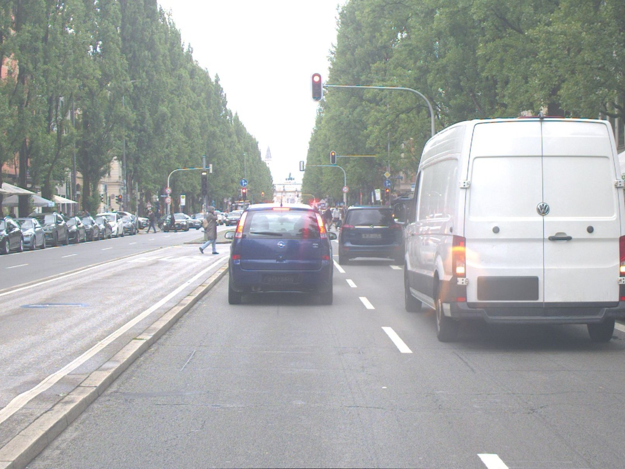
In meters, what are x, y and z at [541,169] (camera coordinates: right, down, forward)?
(2.44, -0.69, 14.26)

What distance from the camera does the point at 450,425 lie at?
31.3 ft

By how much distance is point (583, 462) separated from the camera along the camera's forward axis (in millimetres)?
8289

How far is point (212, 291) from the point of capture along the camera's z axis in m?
23.0

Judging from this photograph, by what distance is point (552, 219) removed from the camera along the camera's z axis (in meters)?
14.2

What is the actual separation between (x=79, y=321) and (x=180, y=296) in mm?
4972

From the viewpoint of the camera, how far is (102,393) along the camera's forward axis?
10.5 meters

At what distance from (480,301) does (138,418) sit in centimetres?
528

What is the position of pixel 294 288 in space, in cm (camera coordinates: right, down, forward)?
(-28, 85, 2124)

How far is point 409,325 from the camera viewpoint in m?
17.7

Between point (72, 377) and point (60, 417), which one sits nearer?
point (60, 417)

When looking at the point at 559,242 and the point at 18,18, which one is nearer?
the point at 559,242

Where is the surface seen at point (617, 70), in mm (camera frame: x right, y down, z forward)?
(7335, -3927, 32210)

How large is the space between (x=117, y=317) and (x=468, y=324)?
487cm

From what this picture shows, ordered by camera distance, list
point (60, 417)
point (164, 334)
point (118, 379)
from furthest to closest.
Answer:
point (164, 334) → point (118, 379) → point (60, 417)

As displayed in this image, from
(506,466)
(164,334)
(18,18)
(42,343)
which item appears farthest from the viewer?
(18,18)

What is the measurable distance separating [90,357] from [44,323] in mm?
3871

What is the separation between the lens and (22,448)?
26.4ft

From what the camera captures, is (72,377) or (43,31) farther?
(43,31)

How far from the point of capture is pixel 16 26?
76.8 meters

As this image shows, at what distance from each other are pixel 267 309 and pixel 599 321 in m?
7.15

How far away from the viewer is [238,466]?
8.01 meters

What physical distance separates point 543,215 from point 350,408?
476 centimetres
